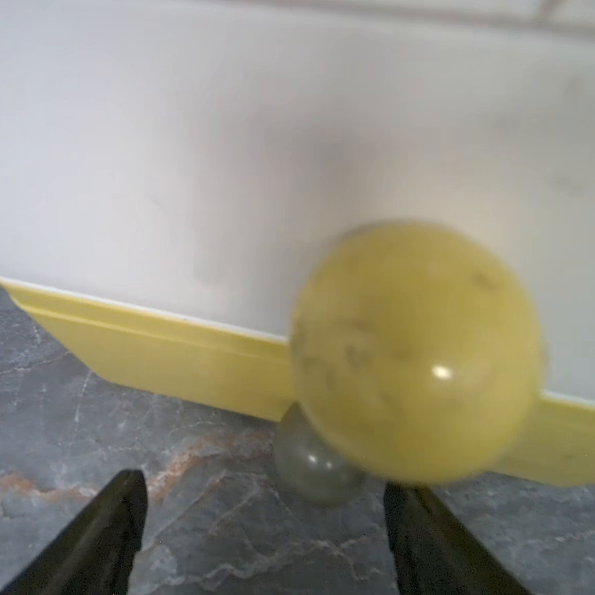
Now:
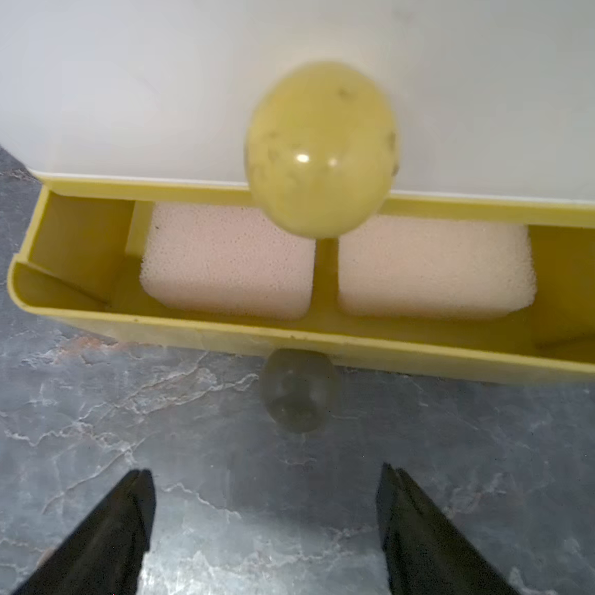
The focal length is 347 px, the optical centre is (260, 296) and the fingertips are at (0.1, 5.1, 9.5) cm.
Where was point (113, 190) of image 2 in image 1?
[90, 312]
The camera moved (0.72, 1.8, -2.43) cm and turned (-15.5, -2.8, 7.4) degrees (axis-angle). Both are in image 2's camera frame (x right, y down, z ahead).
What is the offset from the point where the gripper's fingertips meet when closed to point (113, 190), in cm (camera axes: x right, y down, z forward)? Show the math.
In image 1: (90, 312)
Lens distortion: small, but non-square pixels can throw off triangulation
Estimated depth ≈ 11.0 cm
Right of the camera ≈ -4.7 cm
Down from the camera ≈ -3.2 cm
From the fingertips = (right, down, depth) − fingertips = (-4.7, -3.2, 11.0) − (0.1, 5.1, 9.5) = (-4.8, -8.3, 1.5) cm
Between the fingers? no
